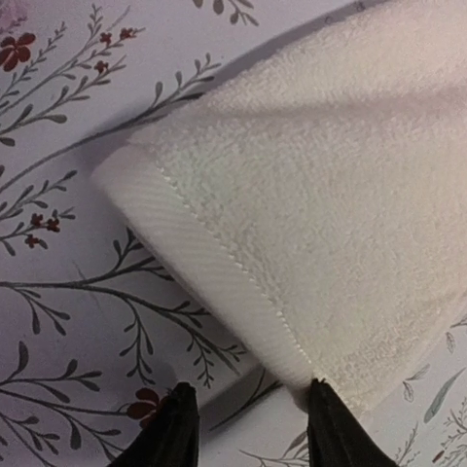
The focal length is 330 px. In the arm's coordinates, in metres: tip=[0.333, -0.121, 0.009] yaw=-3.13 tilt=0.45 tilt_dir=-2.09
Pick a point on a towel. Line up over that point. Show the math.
Towel: at (336, 197)
Where the gripper would land: (246, 383)
Error right in the picture ≈ 0.028 m
Error up in the picture ≈ 0.062 m
Picture right, in the arm's axes = (cos(yaw), sin(yaw)) = (cos(-3.13), sin(-3.13)) = (-1.000, -0.012)
Picture up, in the arm's axes = (-sin(yaw), cos(yaw)) = (0.012, -1.000)
Move = error right × picture right + error up × picture up = 0.028 × (-1.000, -0.012) + 0.062 × (0.012, -1.000) = (-0.027, -0.062) m
Goal = tip + move = (0.333, -0.121) + (-0.027, -0.062) = (0.306, -0.183) m
Distance to move = √((-0.027)² + (-0.062)²) = 0.068 m
Lined up already (within 0.02 m)? 0.068 ≥ 0.02, so no
